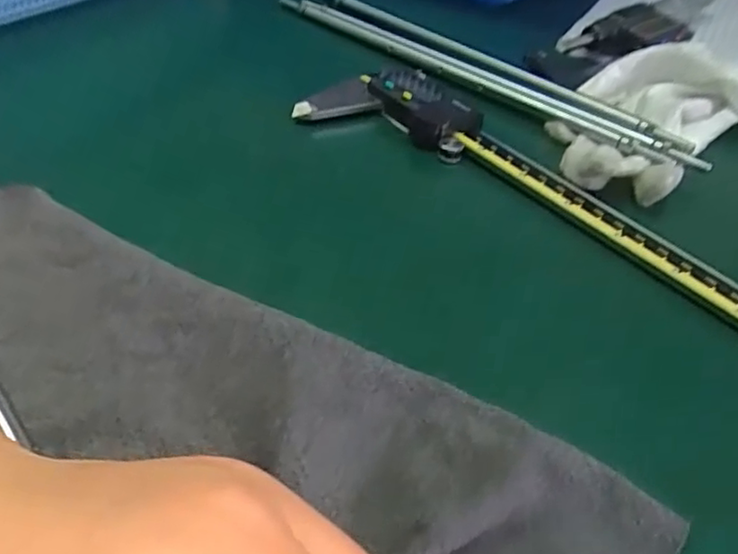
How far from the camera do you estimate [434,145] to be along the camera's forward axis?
30.9 centimetres

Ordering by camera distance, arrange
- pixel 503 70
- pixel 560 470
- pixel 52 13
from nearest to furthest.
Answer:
pixel 560 470 < pixel 503 70 < pixel 52 13

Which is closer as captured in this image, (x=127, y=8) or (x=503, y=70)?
(x=503, y=70)

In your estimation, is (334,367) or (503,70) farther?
(503,70)

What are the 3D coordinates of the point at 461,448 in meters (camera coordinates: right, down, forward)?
(0.024, 0.045, 0.175)

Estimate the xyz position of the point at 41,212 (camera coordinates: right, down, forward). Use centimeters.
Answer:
(-12.0, -2.4, 24.2)

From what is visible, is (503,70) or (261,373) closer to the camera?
(261,373)

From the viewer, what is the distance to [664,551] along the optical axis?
0.163 metres

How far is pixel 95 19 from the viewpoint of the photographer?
44.8 cm

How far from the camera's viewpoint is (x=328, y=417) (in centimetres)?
18.1

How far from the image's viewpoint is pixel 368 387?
18.7 centimetres

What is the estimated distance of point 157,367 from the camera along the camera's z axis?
19.8 centimetres

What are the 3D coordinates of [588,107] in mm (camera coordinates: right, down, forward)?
(106, -82, 318)

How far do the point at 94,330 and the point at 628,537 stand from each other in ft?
0.535

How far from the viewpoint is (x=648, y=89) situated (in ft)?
1.090

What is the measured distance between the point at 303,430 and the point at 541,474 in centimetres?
6.3

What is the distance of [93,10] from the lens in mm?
448

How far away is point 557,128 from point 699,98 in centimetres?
7.2

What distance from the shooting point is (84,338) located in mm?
204

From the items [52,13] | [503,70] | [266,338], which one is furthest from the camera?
[52,13]

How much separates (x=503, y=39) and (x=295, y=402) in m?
0.400

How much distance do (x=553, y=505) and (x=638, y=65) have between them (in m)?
0.252
